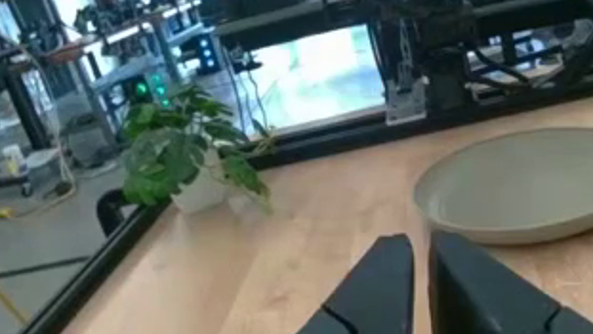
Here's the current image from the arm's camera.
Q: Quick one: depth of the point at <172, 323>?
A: Close to 49.8 centimetres.
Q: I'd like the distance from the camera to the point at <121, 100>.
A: Maybe 426.9 centimetres.
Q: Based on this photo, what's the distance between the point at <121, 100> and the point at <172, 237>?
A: Around 379.1 centimetres.
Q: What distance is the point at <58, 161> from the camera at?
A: Its depth is about 378.7 centimetres.
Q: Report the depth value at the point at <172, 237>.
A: Estimated at 66.1 centimetres.
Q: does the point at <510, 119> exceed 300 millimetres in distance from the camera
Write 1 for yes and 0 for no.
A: 1
